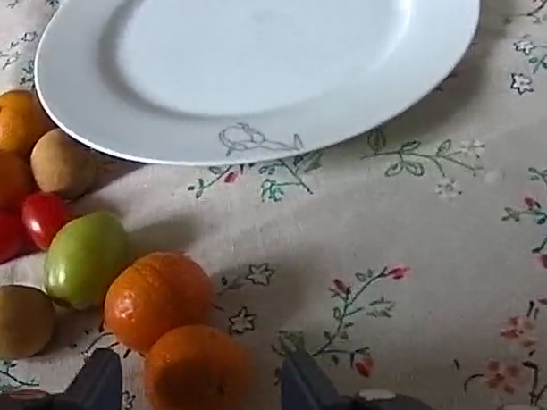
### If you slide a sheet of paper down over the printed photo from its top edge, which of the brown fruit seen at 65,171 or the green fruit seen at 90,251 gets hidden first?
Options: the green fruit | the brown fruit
the brown fruit

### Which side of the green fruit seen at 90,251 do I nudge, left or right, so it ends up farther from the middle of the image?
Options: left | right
right

